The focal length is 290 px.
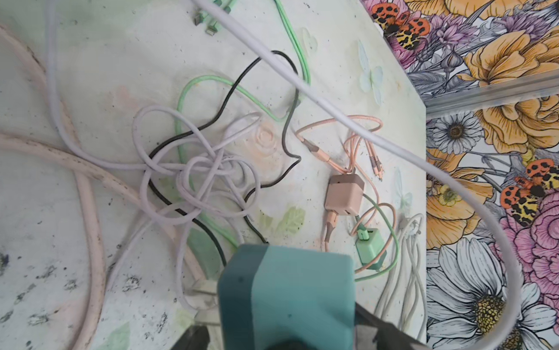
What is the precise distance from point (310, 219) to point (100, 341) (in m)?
0.228

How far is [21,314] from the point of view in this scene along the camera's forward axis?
15.9 cm

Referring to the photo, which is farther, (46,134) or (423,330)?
(423,330)

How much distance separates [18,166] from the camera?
16.3 cm

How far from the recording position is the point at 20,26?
16.9 centimetres

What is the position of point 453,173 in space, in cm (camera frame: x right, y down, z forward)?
(47.0, -0.4, 76.1)

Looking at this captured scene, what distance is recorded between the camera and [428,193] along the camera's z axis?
789 millimetres

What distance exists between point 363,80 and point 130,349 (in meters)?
0.467

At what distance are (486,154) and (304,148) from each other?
2.040 feet

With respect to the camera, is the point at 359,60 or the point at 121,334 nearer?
the point at 121,334

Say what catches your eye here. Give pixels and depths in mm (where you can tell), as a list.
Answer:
- teal charger plug (292,308): 94 mm
- white cable (336,107)

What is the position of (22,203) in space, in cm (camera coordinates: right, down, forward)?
(-13.8, 1.5, 16.3)

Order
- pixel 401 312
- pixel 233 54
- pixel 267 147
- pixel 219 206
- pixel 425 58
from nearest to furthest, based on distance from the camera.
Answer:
pixel 219 206, pixel 233 54, pixel 267 147, pixel 401 312, pixel 425 58

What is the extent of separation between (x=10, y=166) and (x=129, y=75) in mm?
87

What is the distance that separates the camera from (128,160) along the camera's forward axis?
8.08 inches

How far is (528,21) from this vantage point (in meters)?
0.544

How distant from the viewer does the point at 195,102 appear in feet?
0.811

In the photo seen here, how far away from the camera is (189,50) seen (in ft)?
0.811
